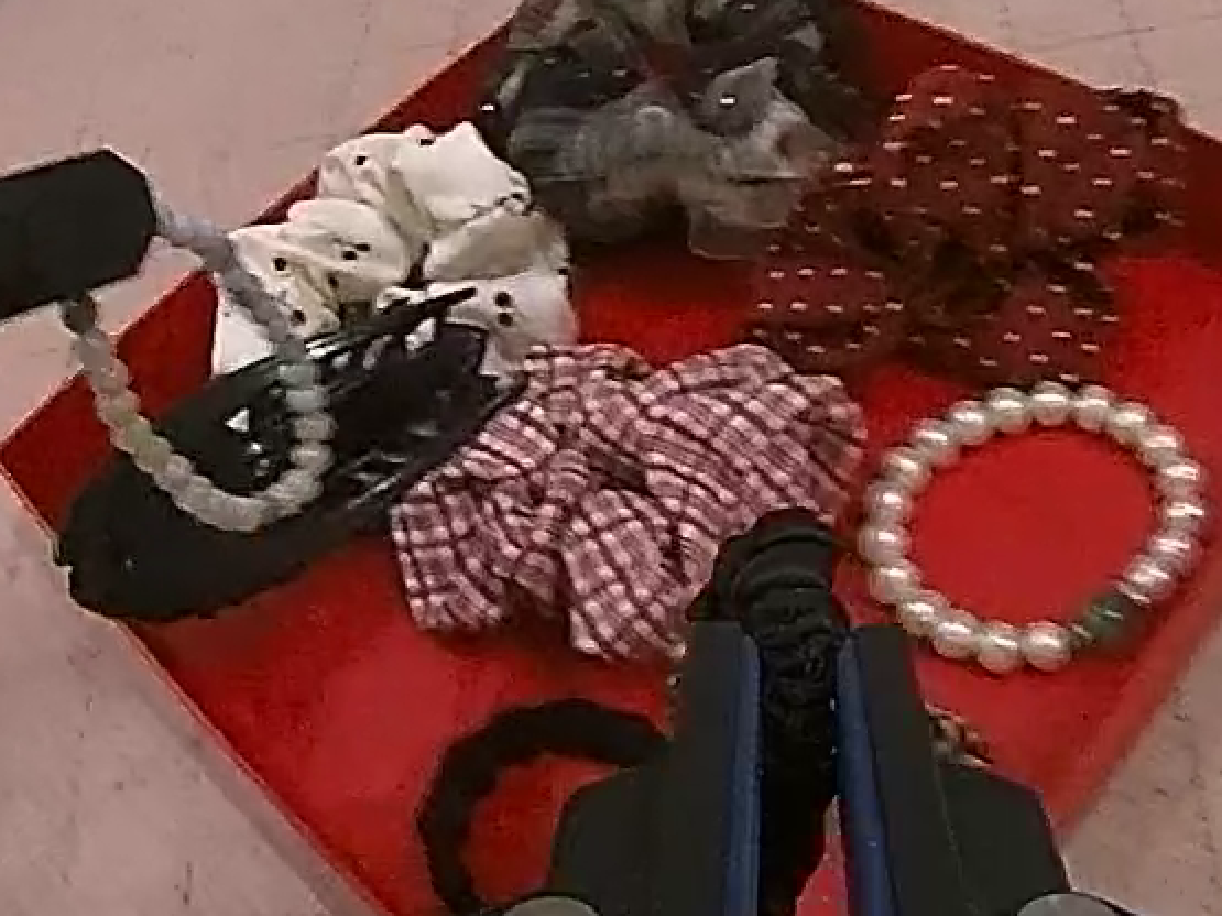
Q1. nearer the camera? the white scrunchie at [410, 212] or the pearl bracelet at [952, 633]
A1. the pearl bracelet

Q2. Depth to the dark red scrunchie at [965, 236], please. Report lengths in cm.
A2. 27.8 cm

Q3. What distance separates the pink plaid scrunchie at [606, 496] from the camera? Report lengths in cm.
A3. 25.7 cm

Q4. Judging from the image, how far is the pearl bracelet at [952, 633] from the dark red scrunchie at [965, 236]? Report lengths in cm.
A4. 8.1 cm

